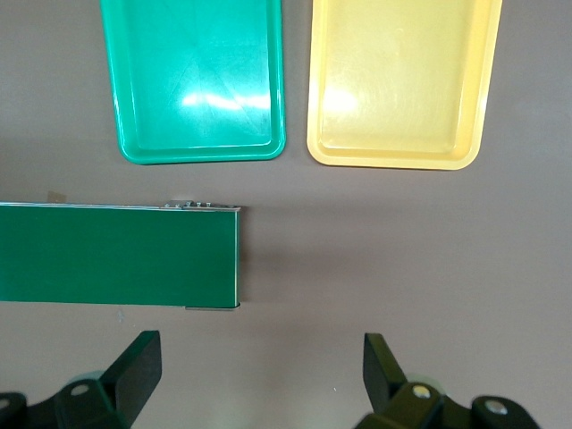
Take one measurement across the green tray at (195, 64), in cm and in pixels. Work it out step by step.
True span ≈ 25.2 cm
Edge pixels: (111, 82), (282, 76)
Apparent span = √((282 − 111)² + (82 − 76)²) = 171 px
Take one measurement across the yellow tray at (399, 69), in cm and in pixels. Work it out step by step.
True span ≈ 26.3 cm
Edge pixels: (310, 78), (488, 85)
Apparent span = √((488 − 310)² + (85 − 78)²) = 178 px
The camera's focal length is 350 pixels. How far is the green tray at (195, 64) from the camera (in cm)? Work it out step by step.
Distance from the camera = focal length × true span ÷ apparent span = 350 × 25.2 ÷ 171 = 51.6 cm
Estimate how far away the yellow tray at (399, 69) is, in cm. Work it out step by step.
Distance from the camera = focal length × true span ÷ apparent span = 350 × 26.3 ÷ 178 = 51.7 cm
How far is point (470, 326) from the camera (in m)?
0.615
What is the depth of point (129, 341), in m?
0.616
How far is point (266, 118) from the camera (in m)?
0.539
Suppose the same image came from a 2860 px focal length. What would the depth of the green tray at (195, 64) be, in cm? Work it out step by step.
Distance from the camera = focal length × true span ÷ apparent span = 2860 × 25.2 ÷ 171 = 421.5 cm
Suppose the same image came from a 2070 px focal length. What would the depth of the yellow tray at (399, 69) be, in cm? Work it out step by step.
Distance from the camera = focal length × true span ÷ apparent span = 2070 × 26.3 ÷ 178 = 305.8 cm
